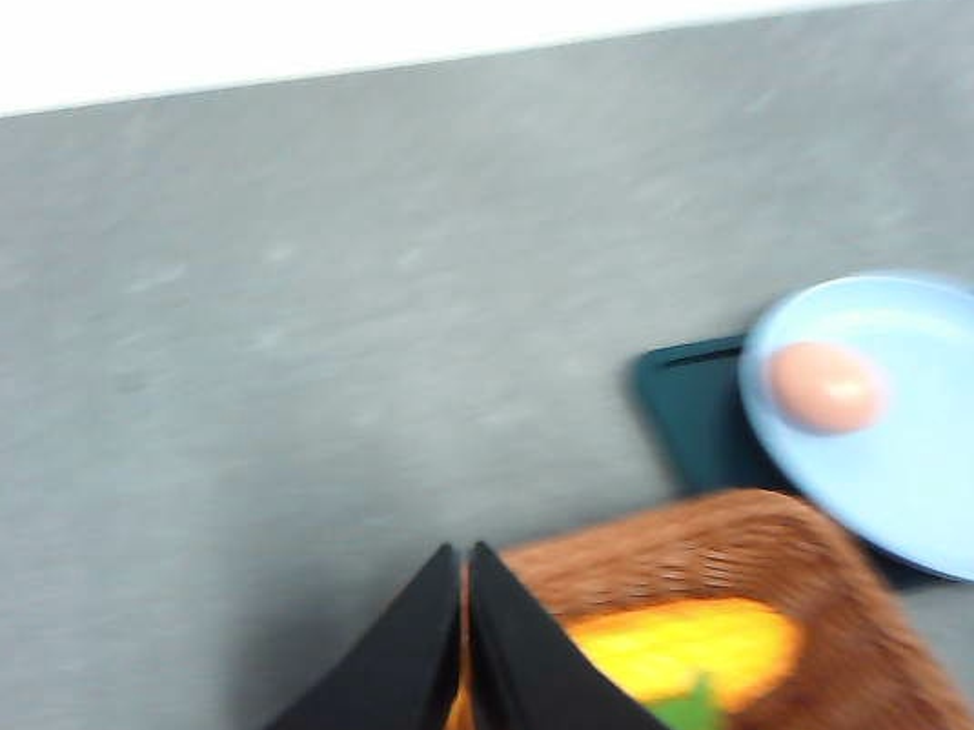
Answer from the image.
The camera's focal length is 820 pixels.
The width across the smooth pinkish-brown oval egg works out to 2.2 inches.
